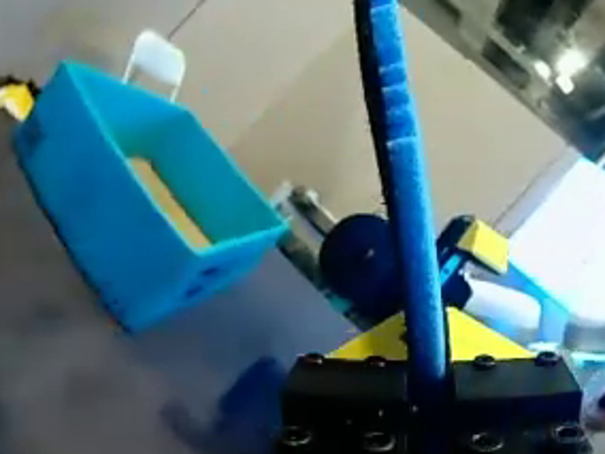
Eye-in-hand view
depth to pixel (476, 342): 8.8 centimetres
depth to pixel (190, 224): 83.2 centimetres
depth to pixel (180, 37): 239.9 centimetres
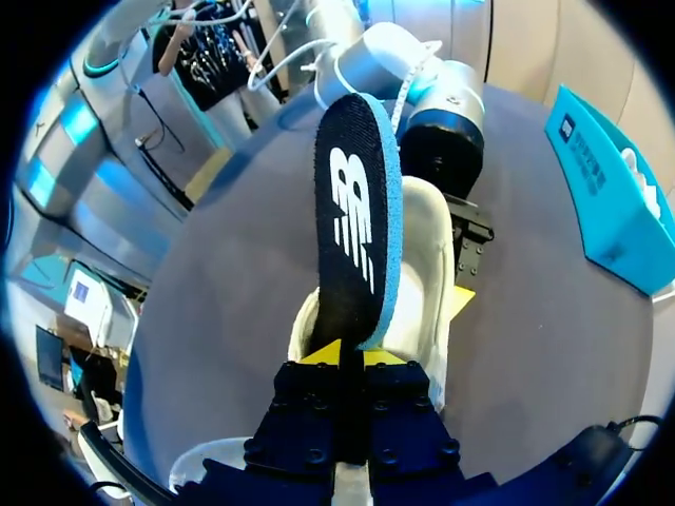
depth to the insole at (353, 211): 8.9 centimetres
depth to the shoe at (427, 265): 13.3 centimetres
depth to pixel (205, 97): 65.0 centimetres
